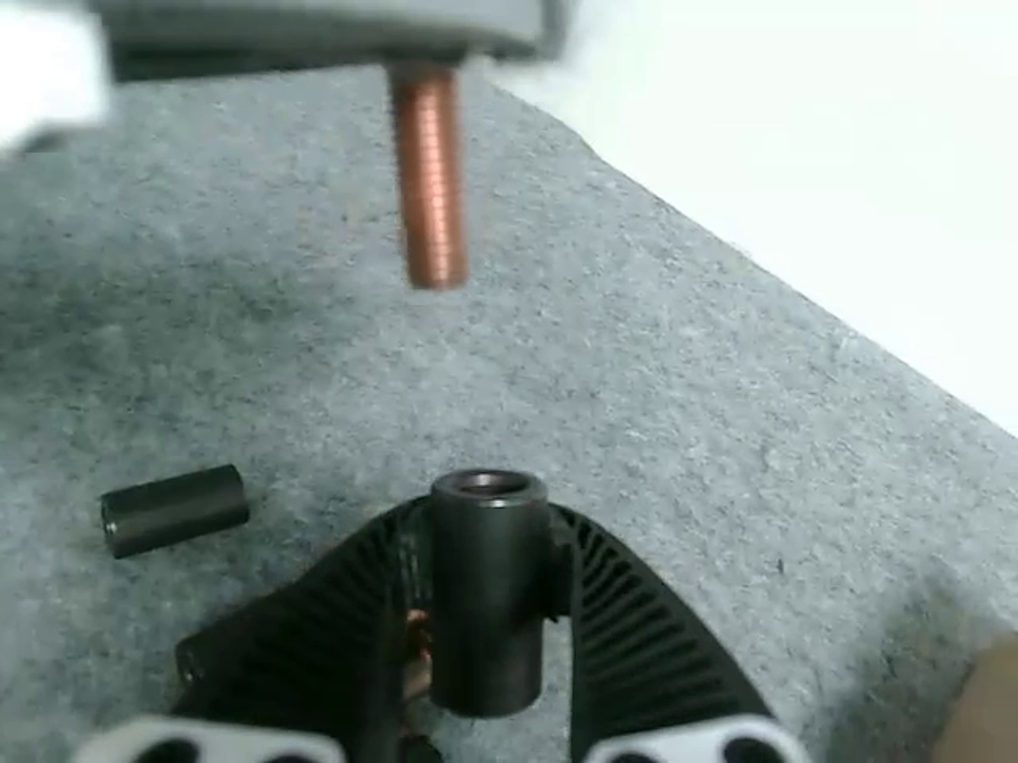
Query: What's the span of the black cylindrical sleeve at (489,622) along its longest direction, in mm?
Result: 38 mm
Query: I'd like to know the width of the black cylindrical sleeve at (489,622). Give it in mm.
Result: 17 mm
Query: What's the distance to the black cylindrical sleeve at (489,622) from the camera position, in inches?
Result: 4.3 in
